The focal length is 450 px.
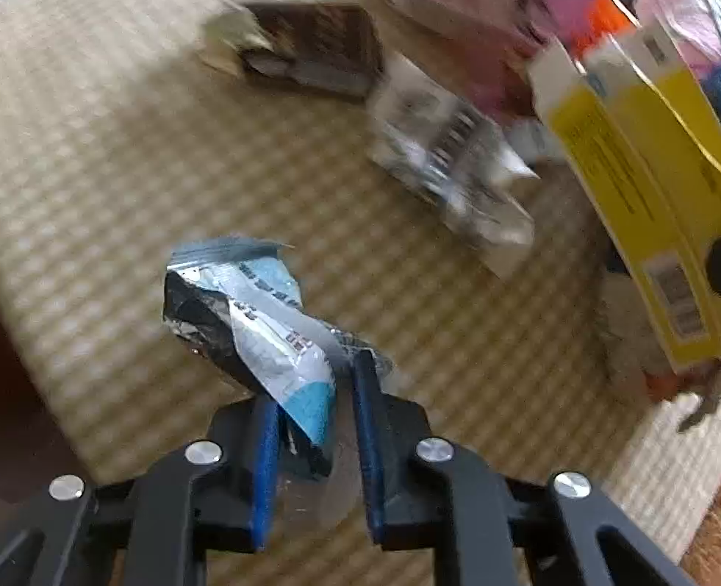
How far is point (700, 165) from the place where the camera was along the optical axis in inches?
3.78

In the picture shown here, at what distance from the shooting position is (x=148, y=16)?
0.614 ft

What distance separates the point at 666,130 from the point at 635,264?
0.176 feet

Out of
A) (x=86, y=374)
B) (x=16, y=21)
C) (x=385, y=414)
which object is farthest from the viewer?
(x=16, y=21)

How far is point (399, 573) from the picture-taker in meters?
0.148

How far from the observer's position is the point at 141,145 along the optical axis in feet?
0.549

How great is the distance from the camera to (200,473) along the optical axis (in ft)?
0.239

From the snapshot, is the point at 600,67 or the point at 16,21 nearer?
the point at 600,67

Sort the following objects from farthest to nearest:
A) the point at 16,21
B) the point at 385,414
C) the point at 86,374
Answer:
the point at 16,21 > the point at 86,374 > the point at 385,414

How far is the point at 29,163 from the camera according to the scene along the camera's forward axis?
150 mm

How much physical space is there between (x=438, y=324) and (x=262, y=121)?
4.50 inches

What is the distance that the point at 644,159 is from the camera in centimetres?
11.1

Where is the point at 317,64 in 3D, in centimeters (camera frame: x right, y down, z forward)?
(-1.8, -10.1, 18.1)

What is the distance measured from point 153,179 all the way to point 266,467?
0.436 feet

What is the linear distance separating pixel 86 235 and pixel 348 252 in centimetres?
10.5

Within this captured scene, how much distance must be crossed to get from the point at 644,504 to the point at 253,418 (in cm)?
21.1

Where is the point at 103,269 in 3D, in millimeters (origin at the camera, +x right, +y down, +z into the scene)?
(-96, -7, 149)

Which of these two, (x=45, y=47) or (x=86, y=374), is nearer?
(x=86, y=374)

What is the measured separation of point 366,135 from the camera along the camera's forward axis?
197 mm

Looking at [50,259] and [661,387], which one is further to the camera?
[661,387]

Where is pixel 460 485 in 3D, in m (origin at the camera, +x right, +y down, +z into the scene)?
(0.018, 0.034, 0.073)

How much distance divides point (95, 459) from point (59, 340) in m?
0.045

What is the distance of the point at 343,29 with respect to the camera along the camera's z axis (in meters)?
0.190
